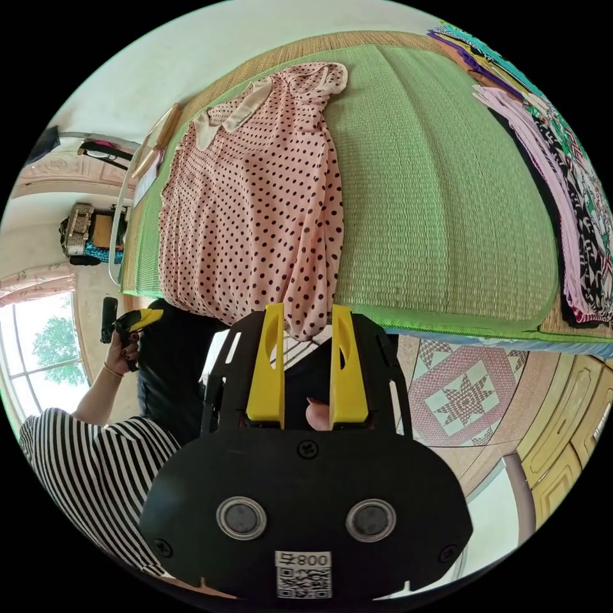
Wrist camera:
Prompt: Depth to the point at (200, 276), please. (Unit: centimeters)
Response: 26.5cm.

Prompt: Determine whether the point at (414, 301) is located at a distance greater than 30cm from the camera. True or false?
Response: False.

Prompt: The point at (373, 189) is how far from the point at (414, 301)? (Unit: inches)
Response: 5.2in.

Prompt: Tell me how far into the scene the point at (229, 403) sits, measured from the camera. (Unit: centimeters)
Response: 6.1cm.

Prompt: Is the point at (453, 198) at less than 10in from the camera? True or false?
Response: True.

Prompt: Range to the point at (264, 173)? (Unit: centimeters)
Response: 21.3cm.

